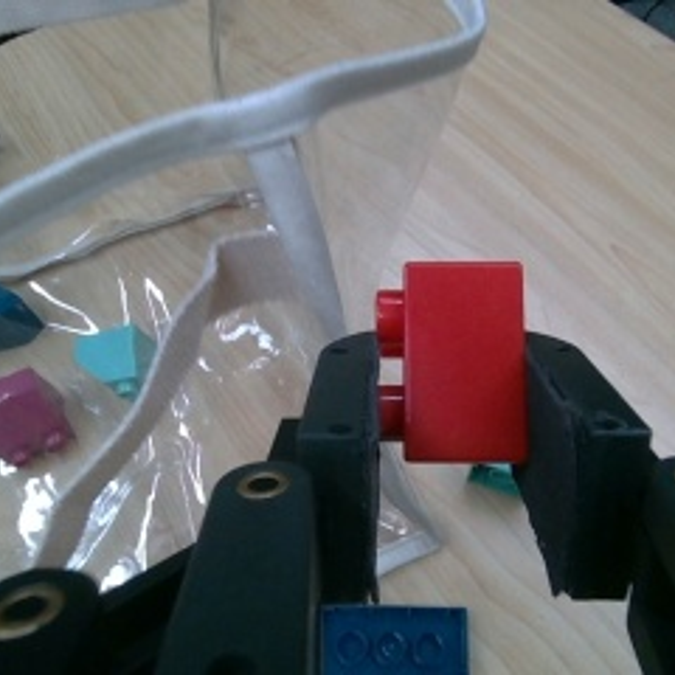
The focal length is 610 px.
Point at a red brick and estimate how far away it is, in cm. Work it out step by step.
Location: (462, 361)
Edges: (452, 262), (452, 462)
Size in pixels = 462 - 262 = 200 px
Physical size ≈ 3.2 cm
Depth = focal length * physical size / size in pixels = 610 * 3.2 / 200 = 9.8 cm
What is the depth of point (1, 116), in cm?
42.9
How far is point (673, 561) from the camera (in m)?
0.061
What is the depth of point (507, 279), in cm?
9.8
